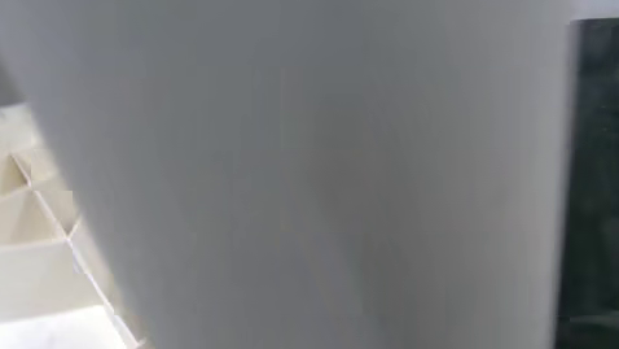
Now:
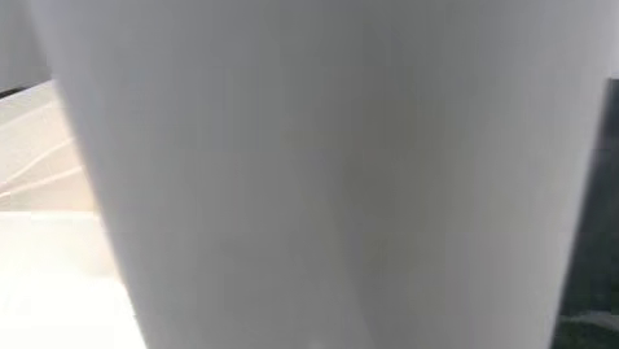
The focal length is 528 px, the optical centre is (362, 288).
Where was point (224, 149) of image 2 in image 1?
out of view
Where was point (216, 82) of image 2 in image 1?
out of view
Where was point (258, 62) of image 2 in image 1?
out of view
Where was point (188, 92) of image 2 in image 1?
out of view
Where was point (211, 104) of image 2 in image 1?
out of view
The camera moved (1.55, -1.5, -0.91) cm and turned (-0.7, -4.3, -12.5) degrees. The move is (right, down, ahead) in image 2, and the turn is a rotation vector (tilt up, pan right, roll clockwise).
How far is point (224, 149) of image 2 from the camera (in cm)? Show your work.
Same point in image 1: out of view, so can't triangulate
Depth: about 4.6 cm
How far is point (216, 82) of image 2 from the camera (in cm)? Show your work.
Same point in image 1: out of view, so can't triangulate
Depth: about 4.4 cm
